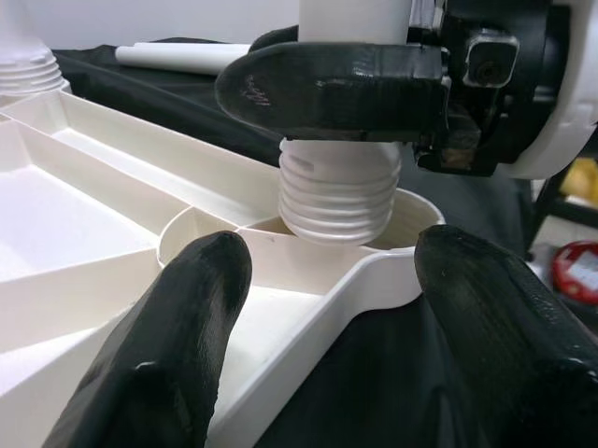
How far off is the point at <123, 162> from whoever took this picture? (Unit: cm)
27.9 cm
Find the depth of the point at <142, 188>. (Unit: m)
0.198 m
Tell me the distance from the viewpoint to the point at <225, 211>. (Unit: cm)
22.6 cm
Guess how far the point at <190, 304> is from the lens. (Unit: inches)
2.5 in
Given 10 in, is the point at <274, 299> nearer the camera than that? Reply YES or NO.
YES
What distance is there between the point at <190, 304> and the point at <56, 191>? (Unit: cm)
23.6 cm
